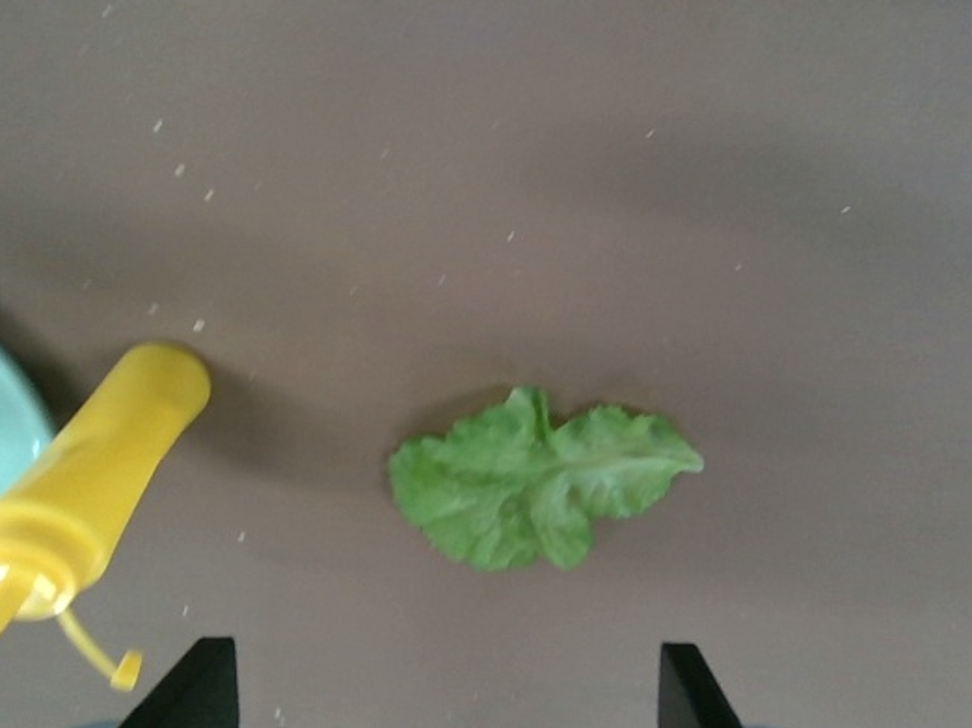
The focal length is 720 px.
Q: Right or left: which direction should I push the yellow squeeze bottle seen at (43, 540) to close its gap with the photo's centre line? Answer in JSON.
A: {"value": "right"}
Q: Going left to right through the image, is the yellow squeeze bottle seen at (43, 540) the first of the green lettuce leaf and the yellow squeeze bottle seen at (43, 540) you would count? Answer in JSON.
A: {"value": "yes"}
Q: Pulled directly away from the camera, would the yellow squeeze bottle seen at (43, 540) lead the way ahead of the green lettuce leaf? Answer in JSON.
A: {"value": "no"}
